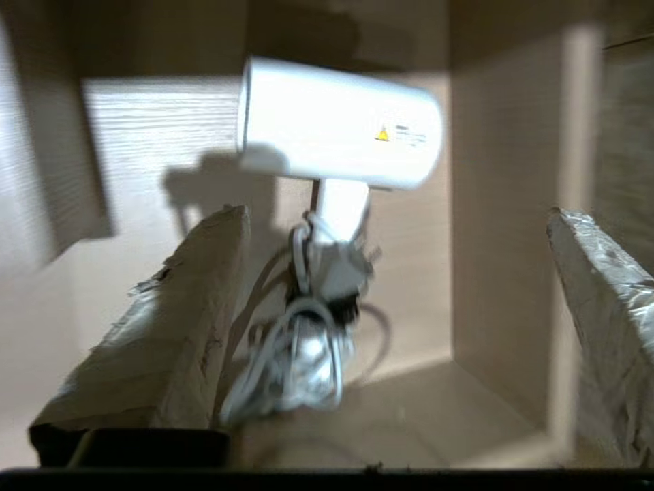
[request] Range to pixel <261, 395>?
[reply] about 0.310 m
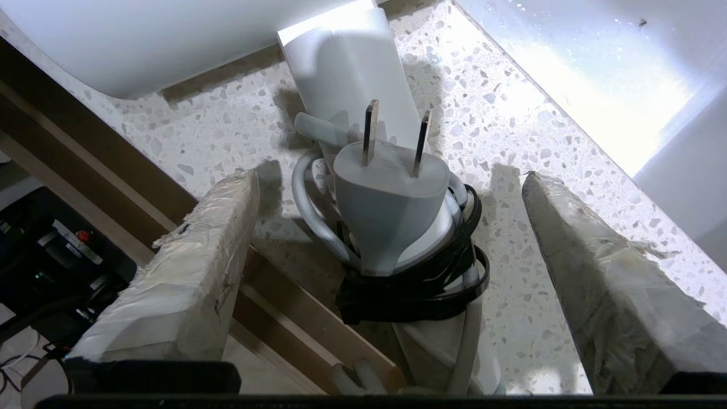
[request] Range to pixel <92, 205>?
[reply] about 0.567 m
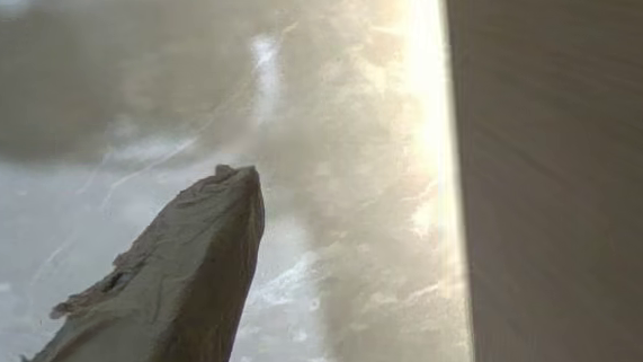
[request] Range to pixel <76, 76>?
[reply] about 0.496 m
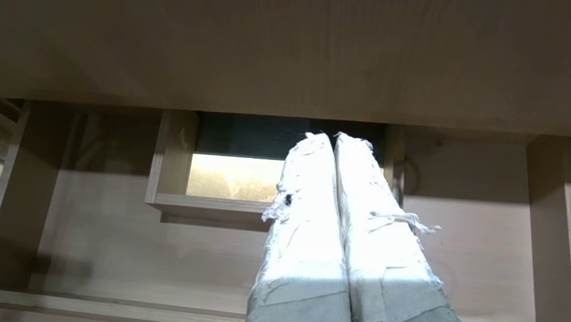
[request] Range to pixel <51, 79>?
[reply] about 0.566 m
